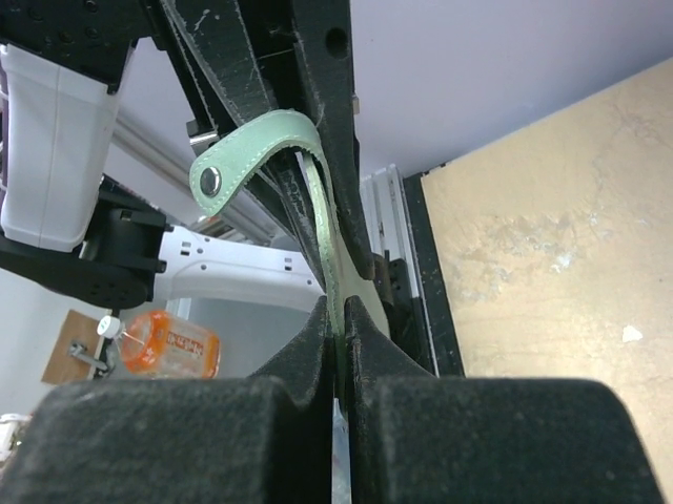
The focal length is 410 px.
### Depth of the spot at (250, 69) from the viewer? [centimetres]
13.1 centimetres

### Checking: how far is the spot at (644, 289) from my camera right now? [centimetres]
43.3 centimetres

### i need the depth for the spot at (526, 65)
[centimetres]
57.1 centimetres

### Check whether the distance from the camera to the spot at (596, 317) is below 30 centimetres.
no

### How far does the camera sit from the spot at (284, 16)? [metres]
0.142 metres

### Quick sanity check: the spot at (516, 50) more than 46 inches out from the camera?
no

